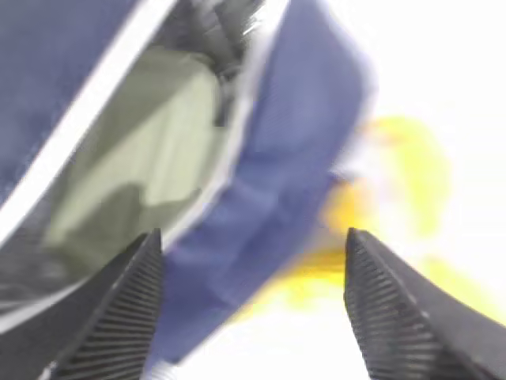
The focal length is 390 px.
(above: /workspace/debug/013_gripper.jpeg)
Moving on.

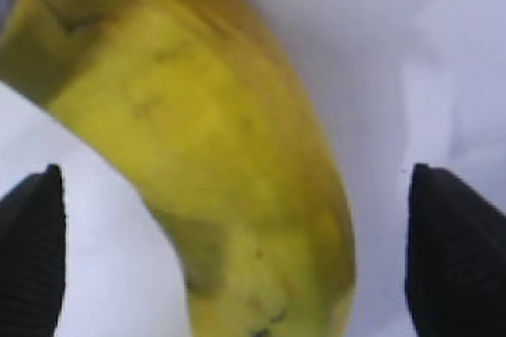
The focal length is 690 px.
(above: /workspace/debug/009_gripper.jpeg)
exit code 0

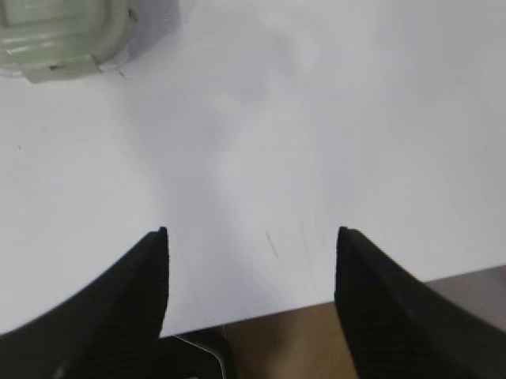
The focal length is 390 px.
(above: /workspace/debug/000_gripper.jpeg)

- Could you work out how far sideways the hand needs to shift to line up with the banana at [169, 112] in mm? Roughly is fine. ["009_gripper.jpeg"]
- 9mm left
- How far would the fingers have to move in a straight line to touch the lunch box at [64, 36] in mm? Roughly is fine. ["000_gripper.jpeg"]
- 210mm
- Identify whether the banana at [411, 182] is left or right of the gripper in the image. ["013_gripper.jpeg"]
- right
